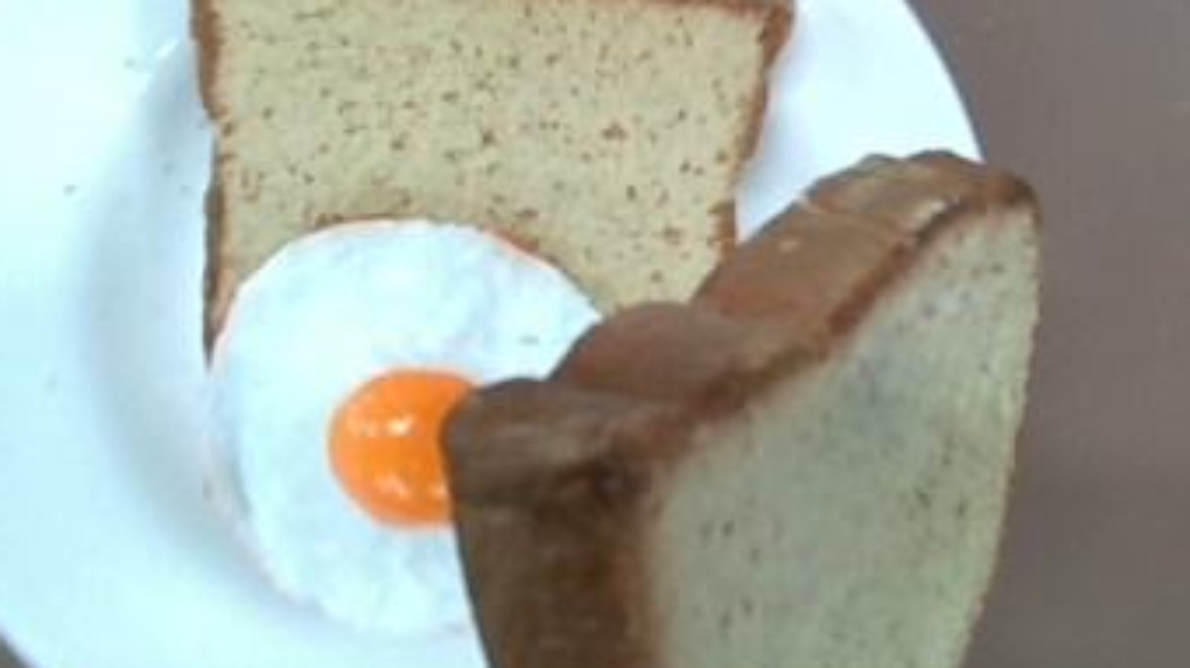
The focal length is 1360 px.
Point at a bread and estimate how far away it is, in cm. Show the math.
Pixel: (565, 103)
Edges: (215, 122), (764, 95)
Size in the image = √((764 − 215)² + (122 − 95)²) = 550 px
True size ≈ 10.8 cm
Depth = focal length × true size ÷ size in the image = 1360 × 10.8 ÷ 550 = 26.7 cm
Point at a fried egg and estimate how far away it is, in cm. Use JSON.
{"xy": [362, 330], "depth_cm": 26.6}
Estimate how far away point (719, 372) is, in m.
0.121
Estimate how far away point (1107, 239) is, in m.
0.337
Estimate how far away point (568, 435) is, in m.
0.108
